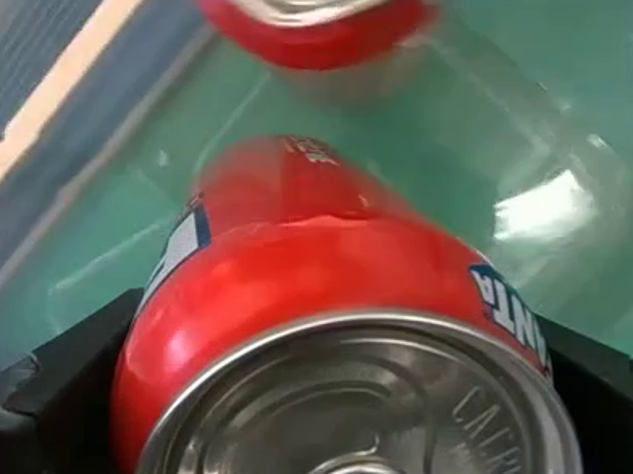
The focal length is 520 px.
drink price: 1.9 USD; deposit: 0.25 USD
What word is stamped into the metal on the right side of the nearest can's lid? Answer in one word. CACASH
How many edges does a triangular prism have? Nine edges
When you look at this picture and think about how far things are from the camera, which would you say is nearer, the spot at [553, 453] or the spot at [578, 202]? The spot at [553, 453]
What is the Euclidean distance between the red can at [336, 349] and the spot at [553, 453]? 0.032 m
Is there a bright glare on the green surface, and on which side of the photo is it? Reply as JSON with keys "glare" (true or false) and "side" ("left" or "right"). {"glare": true, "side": "right"}
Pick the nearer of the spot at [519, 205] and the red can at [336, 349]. The red can at [336, 349]
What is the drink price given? 1.9 USD
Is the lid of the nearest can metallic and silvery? Yes, it is.
